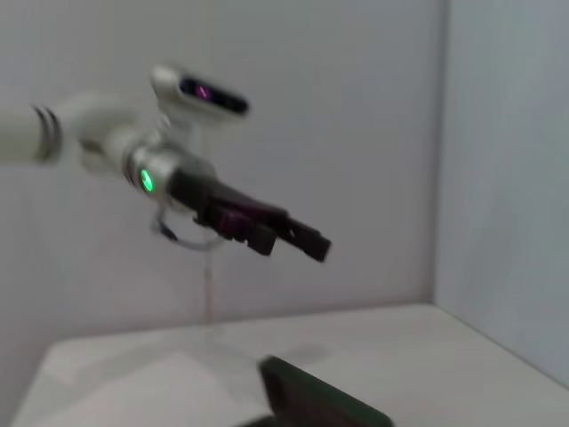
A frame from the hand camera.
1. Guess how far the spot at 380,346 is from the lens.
The spot at 380,346 sits 732mm from the camera.
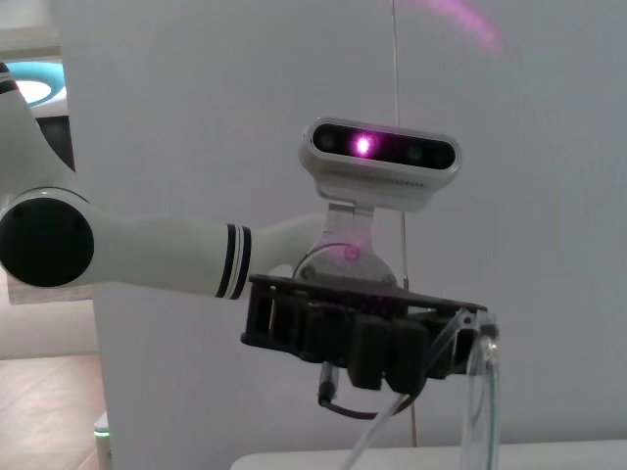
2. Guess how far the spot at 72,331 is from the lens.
The spot at 72,331 sits 4610mm from the camera.
